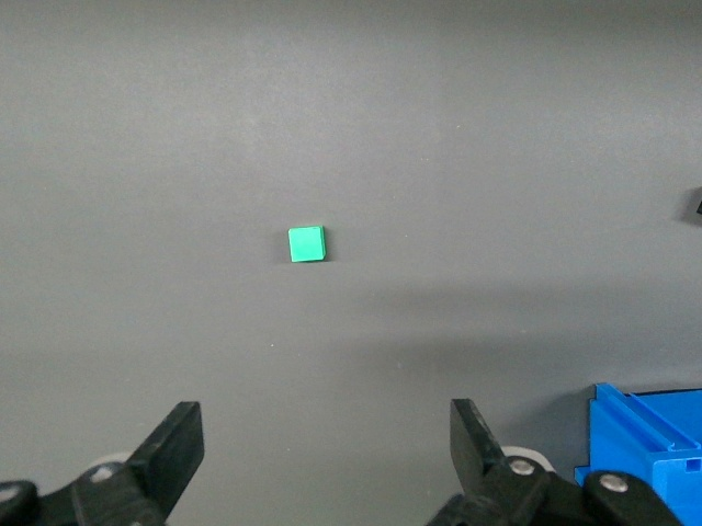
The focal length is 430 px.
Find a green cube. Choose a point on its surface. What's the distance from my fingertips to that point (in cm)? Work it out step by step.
Where the fingertips would meet: pixel (327, 428), depth ≈ 16.4 cm
Green cube: pixel (308, 247), depth ≈ 47.2 cm
Ahead = object depth - fingertip depth = 47.2 - 16.4 = 30.8 cm
Right of the fingertips ≈ -4.0 cm
Down from the fingertips ≈ -8.5 cm
Total distance = √(ahead² + right² + down²) = √(30.8² + (-4.0)² + (-8.5)²) = 32.2 cm
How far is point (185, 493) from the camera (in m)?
0.563
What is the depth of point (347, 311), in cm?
51.5
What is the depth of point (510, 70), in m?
0.465
